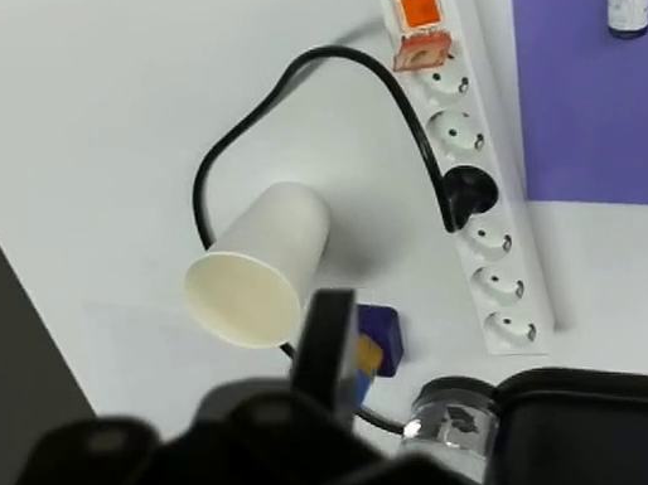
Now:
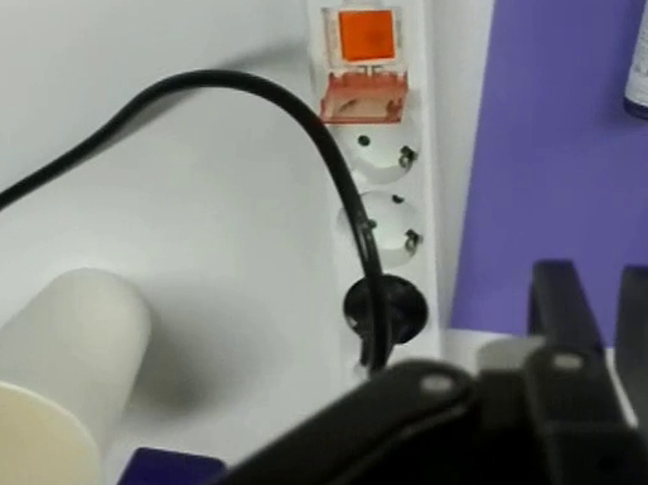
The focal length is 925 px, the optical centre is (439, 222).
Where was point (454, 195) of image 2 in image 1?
[510, 104]
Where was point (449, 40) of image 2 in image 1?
[485, 0]
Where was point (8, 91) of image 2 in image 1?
[218, 71]
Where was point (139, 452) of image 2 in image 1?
hidden
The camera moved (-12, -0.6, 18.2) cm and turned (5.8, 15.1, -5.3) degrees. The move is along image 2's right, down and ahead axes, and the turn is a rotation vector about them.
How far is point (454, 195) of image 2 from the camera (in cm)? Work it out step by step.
Same point in image 1: (510, 104)
Lens distortion: small
Without the rotation = (510, 104) rotated by (-5.8, -15.1, 5.3) degrees = (271, 193)
Parallax in x = 271 - 454 = -183 px
Pixels from centre = 271 - 439 = -168 px
Depth = (focal length · move right - pixels from centre · move ahead) / parallax = (925 · (-12) - (-168) · 18.2) / (-183) = (-11100 - (-3057.6)) / (-183) = -8042.4 / (-183) = 43.9 cm
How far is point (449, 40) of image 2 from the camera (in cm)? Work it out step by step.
Same point in image 1: (485, 0)
Lens distortion: small
Without the rotation = (485, 0) rotated by (-5.8, -15.1, 5.3) degrees = (256, 88)
Parallax in x = 256 - 449 = -193 px
Pixels from centre = 256 - 439 = -183 px
Depth = (focal length · move right - pixels from centre · move ahead) / parallax = (925 · (-12) - (-183) · 18.2) / (-193) = (-11100 - (-3330.6)) / (-193) = -7769.4 / (-193) = 40.3 cm
